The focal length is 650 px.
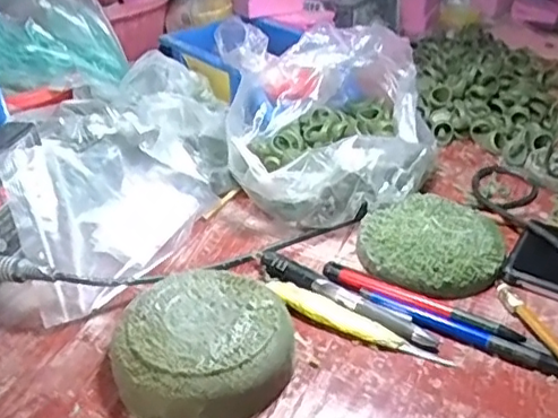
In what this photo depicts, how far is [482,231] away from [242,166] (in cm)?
18.8

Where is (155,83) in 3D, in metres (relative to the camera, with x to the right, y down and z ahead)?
(-0.113, -0.116, 0.598)

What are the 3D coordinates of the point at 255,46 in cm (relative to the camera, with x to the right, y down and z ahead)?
(-2.2, -14.7, 58.8)

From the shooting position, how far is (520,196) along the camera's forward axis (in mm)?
560

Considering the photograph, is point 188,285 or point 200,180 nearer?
point 188,285

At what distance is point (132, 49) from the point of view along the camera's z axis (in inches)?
28.76

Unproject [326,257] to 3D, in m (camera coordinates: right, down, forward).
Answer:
(0.036, 0.036, 0.488)

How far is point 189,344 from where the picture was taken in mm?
366

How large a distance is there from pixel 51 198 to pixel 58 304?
7.5cm

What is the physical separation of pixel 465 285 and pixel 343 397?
0.129 m

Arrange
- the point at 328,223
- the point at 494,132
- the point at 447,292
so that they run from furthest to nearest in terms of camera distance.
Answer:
the point at 494,132 > the point at 328,223 > the point at 447,292

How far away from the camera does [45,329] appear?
42.6 cm

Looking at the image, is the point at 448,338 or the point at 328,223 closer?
the point at 448,338

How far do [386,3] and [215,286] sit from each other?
0.528 m

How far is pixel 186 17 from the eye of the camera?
748 millimetres

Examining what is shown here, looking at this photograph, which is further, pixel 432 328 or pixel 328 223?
pixel 328 223

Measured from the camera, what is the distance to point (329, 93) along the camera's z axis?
60.8 centimetres

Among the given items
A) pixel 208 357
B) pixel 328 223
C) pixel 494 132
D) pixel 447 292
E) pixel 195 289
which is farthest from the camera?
pixel 494 132

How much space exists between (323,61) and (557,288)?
270mm

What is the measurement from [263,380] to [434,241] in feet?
0.569

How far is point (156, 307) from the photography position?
391 mm

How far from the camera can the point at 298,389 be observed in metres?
0.383
